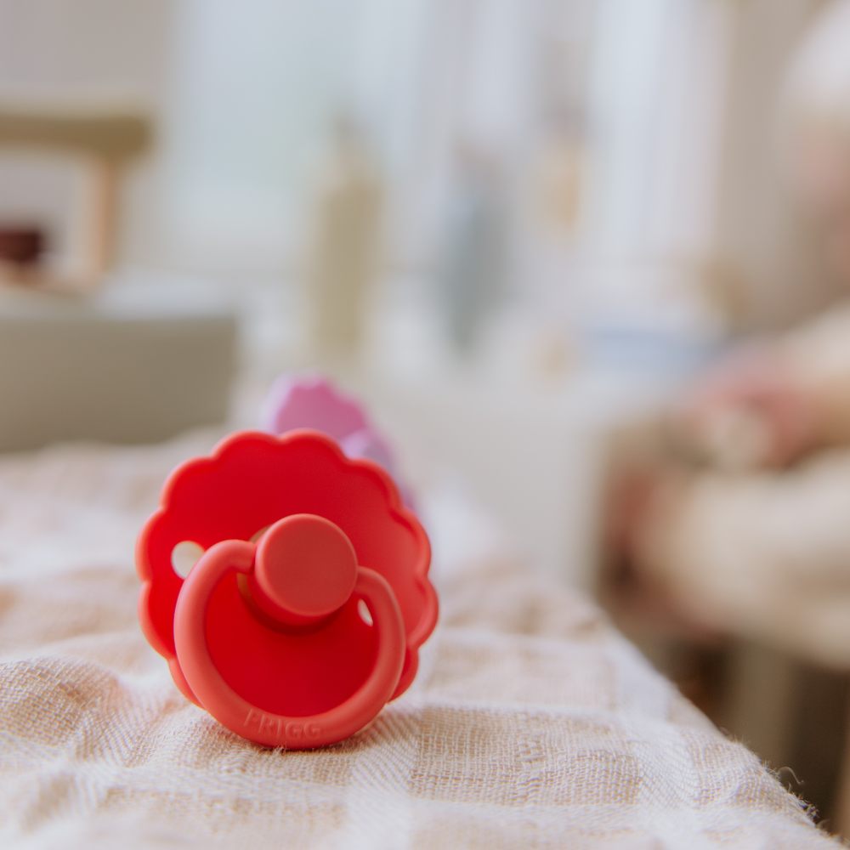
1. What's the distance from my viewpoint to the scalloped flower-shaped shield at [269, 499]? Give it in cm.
roughly 25.5cm
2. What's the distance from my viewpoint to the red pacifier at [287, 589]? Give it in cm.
roughly 23.8cm
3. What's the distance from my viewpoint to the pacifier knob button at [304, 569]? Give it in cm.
roughly 23.9cm
